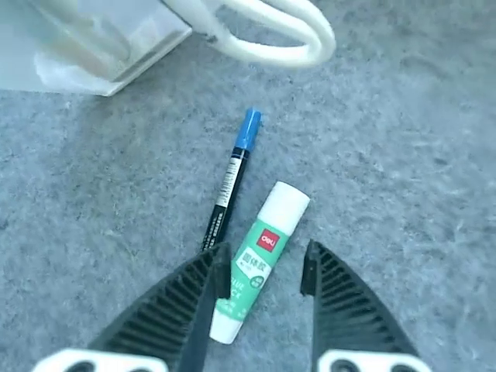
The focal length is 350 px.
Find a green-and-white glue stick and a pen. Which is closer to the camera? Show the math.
Green-and-white glue stick: at (281, 212), depth ≈ 17.6 cm
Pen: at (245, 141), depth ≈ 20.5 cm
Comparison: 17.6 < 20.5
Closer: green-and-white glue stick
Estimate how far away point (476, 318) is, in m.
0.149
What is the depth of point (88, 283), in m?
0.223
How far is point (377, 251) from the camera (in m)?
0.170
